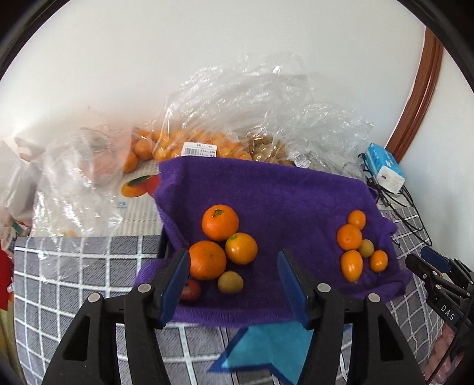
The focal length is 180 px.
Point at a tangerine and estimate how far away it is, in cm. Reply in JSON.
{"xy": [208, 256], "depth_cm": 16.7}
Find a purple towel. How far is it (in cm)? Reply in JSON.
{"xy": [293, 209], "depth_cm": 25.8}
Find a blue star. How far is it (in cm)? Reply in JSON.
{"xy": [277, 348], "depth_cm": 14.3}
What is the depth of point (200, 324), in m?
0.152
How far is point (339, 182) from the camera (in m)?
0.280
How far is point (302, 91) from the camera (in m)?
0.290
